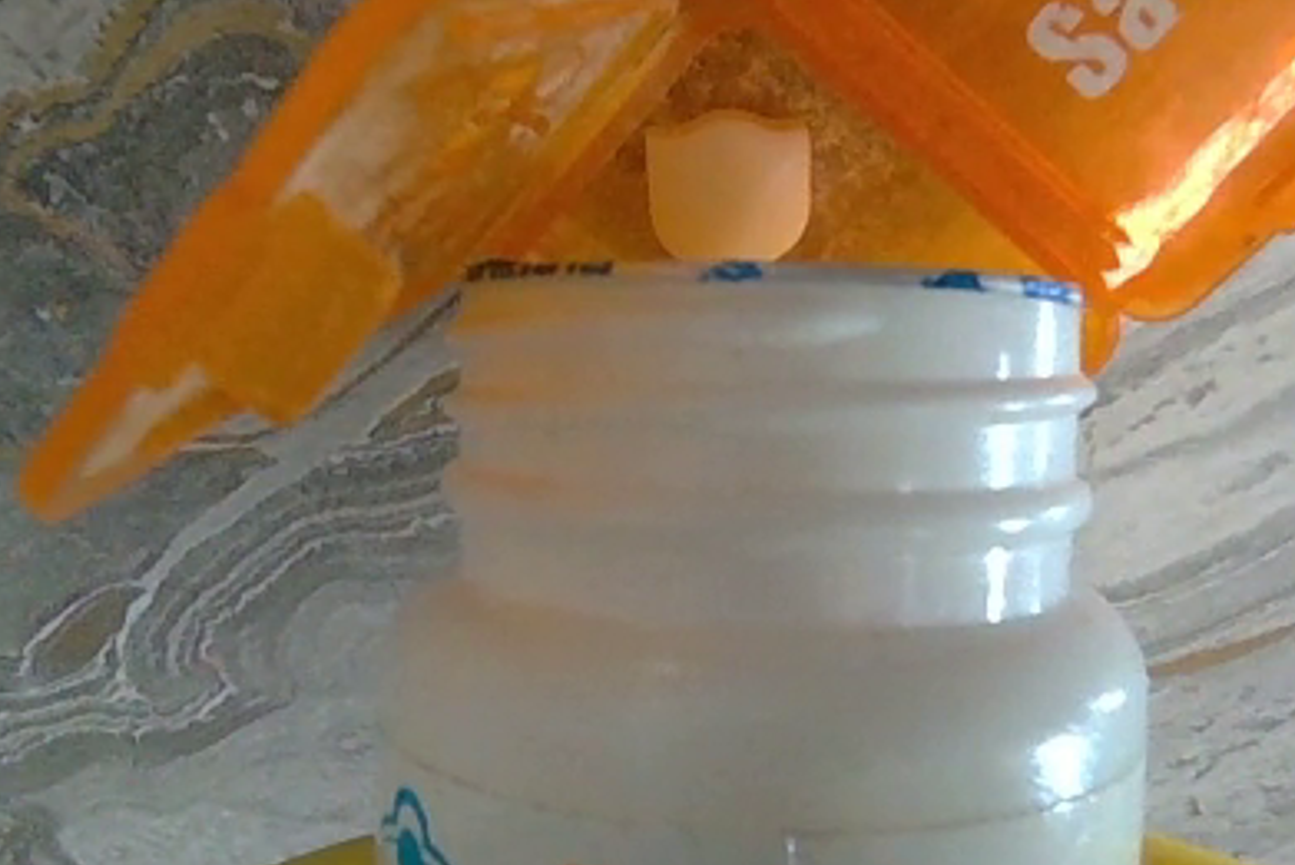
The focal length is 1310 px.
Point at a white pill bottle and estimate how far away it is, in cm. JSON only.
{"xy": [763, 787], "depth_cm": 6.2}
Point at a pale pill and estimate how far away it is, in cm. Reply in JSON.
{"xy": [726, 150], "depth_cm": 9.2}
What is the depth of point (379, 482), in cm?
12.0
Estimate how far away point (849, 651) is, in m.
0.065
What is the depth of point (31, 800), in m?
0.140
